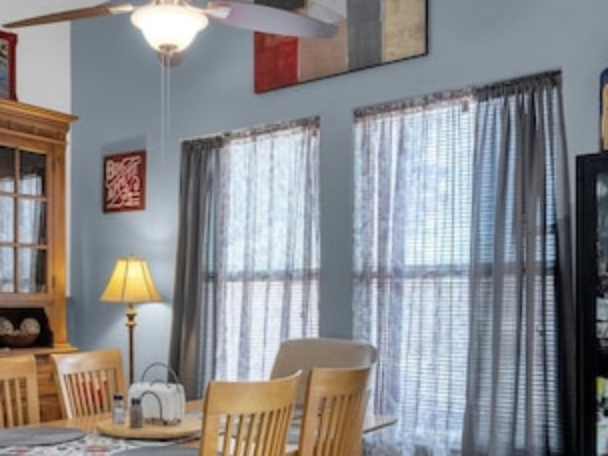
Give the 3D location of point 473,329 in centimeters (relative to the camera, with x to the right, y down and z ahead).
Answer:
(68, 42, 316)

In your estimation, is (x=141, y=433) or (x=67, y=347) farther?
(x=67, y=347)

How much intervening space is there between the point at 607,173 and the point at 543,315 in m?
0.60

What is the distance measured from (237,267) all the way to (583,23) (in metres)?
1.87

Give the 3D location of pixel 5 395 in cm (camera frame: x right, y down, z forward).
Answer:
(-113, 63, 269)

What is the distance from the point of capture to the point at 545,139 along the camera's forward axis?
10.3 feet

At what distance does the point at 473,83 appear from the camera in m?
3.33

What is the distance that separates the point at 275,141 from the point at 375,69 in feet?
1.98

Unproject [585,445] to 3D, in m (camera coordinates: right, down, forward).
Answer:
(0.95, 0.75, 2.66)

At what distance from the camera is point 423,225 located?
3.39m

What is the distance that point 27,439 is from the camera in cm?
226

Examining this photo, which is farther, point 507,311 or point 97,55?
point 97,55

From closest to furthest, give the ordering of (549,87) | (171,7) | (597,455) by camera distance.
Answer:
1. (171,7)
2. (597,455)
3. (549,87)

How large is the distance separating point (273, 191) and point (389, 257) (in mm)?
734

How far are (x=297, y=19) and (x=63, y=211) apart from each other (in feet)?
7.30

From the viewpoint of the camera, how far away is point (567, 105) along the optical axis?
3.12 meters

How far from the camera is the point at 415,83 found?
3.49 metres

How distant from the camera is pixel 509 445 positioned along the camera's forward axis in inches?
119

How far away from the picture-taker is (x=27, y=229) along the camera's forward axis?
13.0ft

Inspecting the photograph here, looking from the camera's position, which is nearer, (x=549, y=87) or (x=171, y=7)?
(x=171, y=7)

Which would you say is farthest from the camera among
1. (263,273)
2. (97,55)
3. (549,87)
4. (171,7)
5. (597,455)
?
(97,55)

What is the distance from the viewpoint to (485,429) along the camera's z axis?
3.10 m

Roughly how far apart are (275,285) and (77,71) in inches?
78.2
